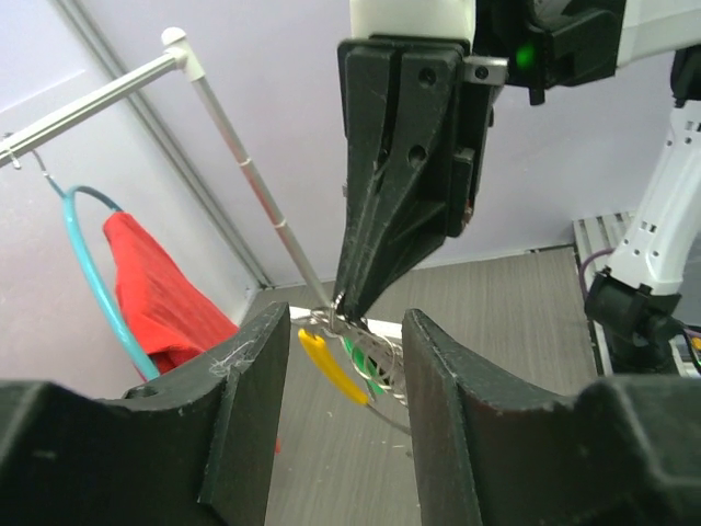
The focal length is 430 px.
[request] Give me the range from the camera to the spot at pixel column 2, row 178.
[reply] The camera is 0.618 m from the spot at pixel column 2, row 178.
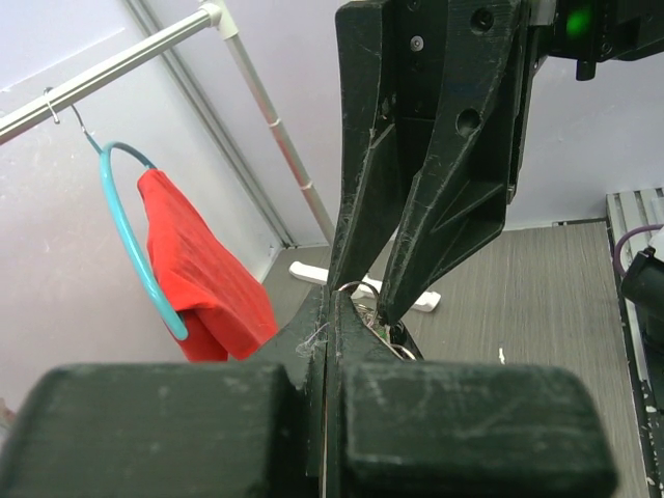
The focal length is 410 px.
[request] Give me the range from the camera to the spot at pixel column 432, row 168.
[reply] The camera is 0.149 m from the spot at pixel column 432, row 168.
